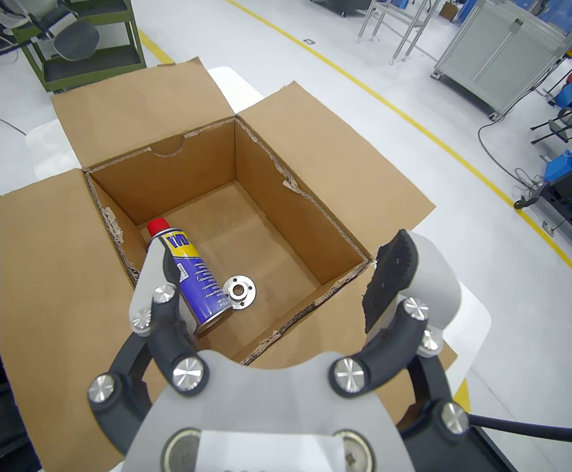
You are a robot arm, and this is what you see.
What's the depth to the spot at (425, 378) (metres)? 0.069 m
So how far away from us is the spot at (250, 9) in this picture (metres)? 2.635 m
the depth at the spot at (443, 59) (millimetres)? 2284 mm
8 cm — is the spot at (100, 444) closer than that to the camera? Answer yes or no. no
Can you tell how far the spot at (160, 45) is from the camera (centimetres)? 187.1 cm
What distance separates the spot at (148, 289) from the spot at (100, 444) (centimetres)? 17.2 cm
